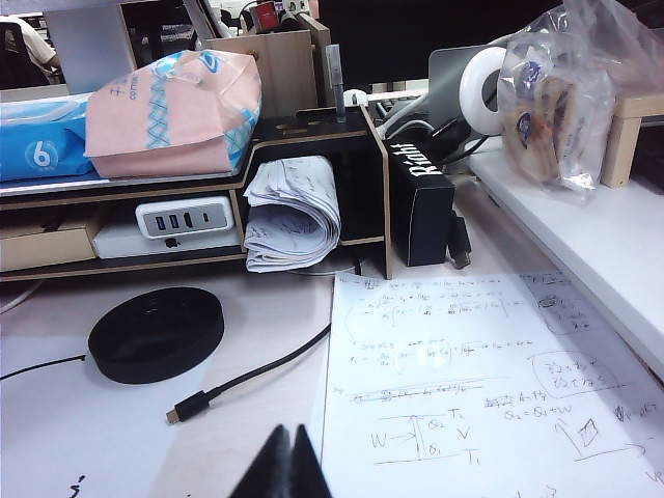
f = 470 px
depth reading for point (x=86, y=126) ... 355 mm.
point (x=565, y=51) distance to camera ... 401 mm.
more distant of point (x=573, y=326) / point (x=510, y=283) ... Point (x=510, y=283).
